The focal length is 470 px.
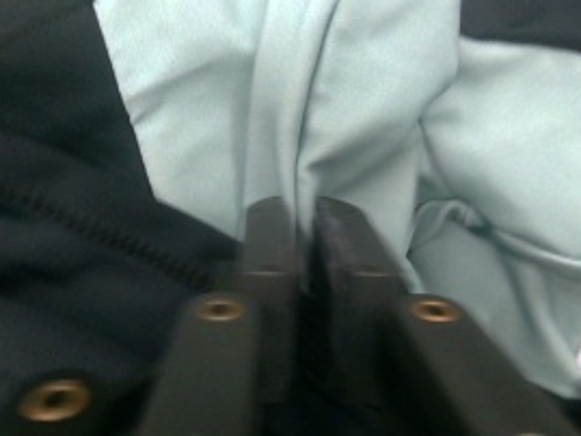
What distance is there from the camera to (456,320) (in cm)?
7.1

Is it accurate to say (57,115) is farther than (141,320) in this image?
Yes

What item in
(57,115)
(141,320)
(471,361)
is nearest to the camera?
(471,361)

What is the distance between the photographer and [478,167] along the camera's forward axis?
0.127 metres

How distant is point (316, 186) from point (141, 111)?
6.5 cm

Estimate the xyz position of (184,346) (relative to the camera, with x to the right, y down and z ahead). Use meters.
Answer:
(-0.014, 0.017, 0.063)

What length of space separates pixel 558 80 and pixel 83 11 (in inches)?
5.69

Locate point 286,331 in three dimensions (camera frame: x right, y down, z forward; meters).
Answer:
(-0.001, 0.019, 0.078)

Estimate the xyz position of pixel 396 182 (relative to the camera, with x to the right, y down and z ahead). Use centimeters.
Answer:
(2.7, -0.9, 12.3)

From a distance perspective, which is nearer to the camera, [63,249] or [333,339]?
[333,339]

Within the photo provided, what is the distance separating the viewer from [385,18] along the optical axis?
127 mm

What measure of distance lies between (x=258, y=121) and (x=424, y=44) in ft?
0.160

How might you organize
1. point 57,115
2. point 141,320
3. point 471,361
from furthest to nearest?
1. point 57,115
2. point 141,320
3. point 471,361

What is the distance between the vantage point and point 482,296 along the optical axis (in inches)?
5.79

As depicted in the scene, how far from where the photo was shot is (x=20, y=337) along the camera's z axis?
0.303 feet

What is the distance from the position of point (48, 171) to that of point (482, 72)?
0.127 meters

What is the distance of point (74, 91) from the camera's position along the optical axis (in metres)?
0.140

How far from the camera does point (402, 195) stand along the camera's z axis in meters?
0.123

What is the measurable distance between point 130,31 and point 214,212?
0.206ft

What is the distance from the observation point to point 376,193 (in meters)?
0.121

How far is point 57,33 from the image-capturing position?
0.143 meters

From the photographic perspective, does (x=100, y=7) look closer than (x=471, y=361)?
No

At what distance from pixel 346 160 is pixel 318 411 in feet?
0.193
